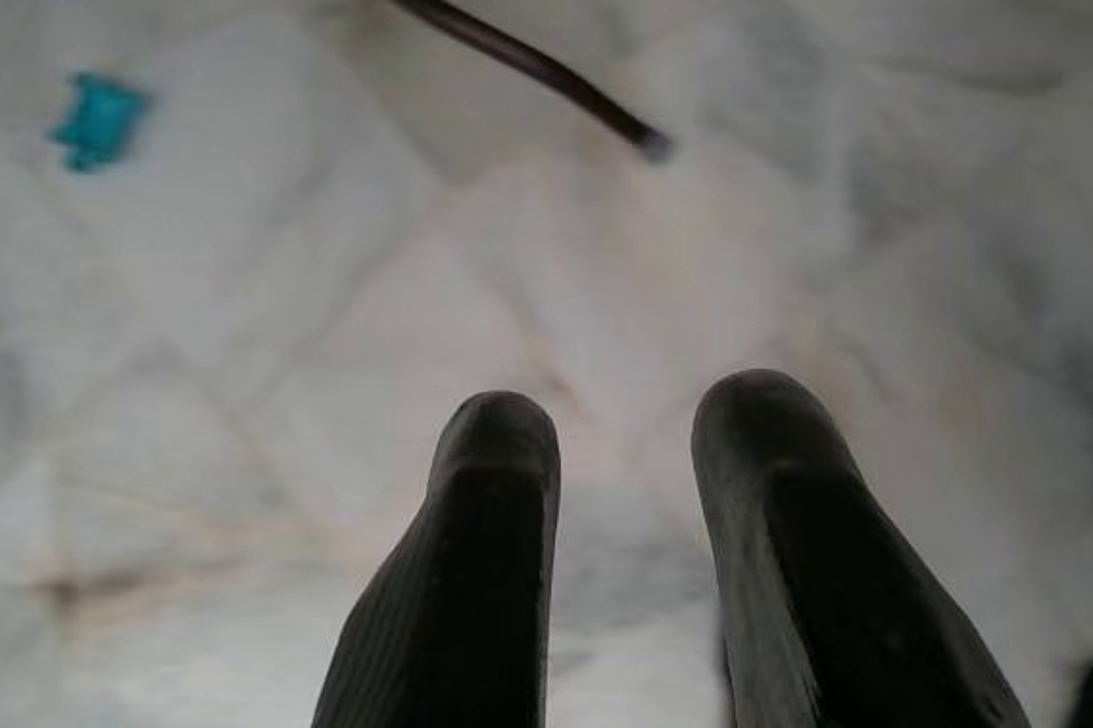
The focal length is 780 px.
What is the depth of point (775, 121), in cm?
73.4
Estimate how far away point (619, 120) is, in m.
0.67
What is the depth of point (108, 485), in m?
0.74
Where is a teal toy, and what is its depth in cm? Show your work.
Location: (98, 125)
Edges: (77, 172), (113, 81)
Span in pixels = √((113 − 77)² + (172 − 81)²) = 98 px
True span ≈ 9.7 cm
Distance from the camera = focal length × true span ÷ span in pixels = 780 × 9.7 ÷ 98 = 77.2 cm
